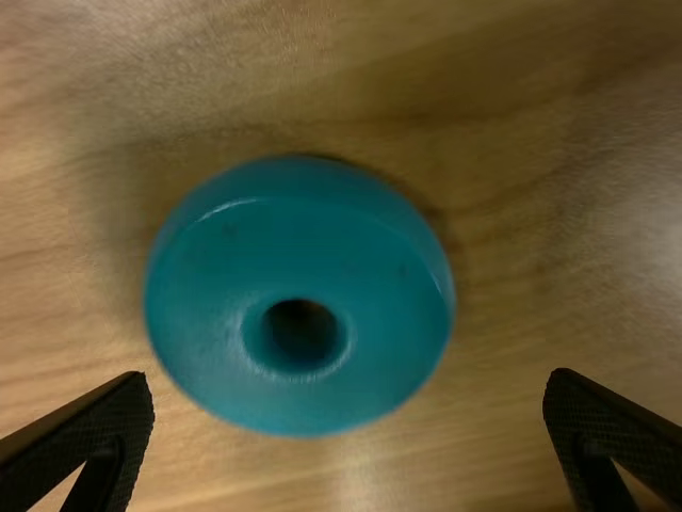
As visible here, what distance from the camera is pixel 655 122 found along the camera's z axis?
81mm

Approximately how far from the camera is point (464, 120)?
0.260 feet

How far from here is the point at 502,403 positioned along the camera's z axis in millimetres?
116

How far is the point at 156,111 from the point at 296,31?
0.029m

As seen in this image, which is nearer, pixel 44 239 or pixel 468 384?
pixel 44 239

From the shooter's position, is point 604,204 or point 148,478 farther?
point 148,478

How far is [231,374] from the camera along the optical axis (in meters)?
0.081

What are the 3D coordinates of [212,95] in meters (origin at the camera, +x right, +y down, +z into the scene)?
(-0.024, -0.029, 0.075)

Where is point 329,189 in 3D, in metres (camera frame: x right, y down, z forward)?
(-0.002, -0.011, 0.069)

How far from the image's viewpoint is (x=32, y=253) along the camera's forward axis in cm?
8.8

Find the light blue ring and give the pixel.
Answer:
[213,309]

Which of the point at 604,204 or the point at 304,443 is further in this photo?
the point at 304,443

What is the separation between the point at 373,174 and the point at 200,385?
0.054m

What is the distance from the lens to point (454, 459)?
0.127 meters

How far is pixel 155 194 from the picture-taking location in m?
0.083

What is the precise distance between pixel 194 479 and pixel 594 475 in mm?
109

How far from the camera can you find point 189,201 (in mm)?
73

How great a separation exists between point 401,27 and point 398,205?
1.21 inches
